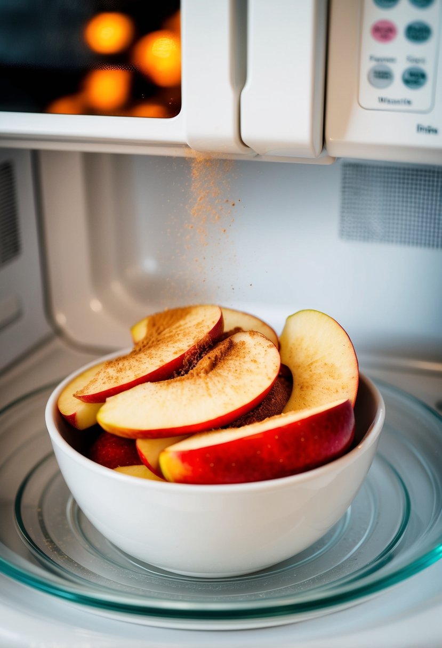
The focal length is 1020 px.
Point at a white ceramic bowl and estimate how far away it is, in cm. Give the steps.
Position in the image: (216, 510)
Endpoints: (81, 507), (354, 497)
Apparent size = √((354 − 81)² + (507 − 497)²) = 273 px
Physical size ≈ 11.0 cm
Distance = focal length × physical size / apparent size = 1020 × 11.0 / 273 = 41.1 cm
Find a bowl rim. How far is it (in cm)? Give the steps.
Position in the image: (208, 488)
Endpoints: (50, 437), (363, 452)
Apparent size = √((363 − 50)² + (452 − 437)²) = 313 px
Physical size ≈ 12.7 cm
Distance = focal length × physical size / apparent size = 1020 × 12.7 / 313 = 41.4 cm
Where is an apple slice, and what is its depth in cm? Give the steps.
Position in the image: (262, 446)
Endpoints: (161, 470), (354, 427)
Apparent size = √((354 − 161)² + (470 − 427)²) = 198 px
Physical size ≈ 7.8 cm
Distance = focal length × physical size / apparent size = 1020 × 7.8 / 198 = 40.2 cm
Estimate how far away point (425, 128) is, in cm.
39.7
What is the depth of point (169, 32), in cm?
41.8
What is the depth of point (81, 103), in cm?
44.3
